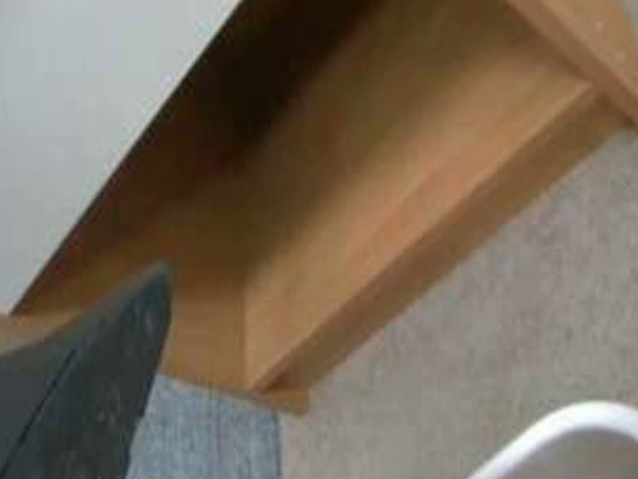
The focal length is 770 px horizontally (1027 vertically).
> The spot at (500,52) — depth?
Approximately 0.560 m
> Let me know the depth of the spot at (482,372).
Approximately 0.590 m
> Does the spot at (386,245) sit beyond the 0.3 m mark from the camera? True or false?
True
> So is the spot at (259,123) further from the camera than 0.4 m, would you say? True or false?
True
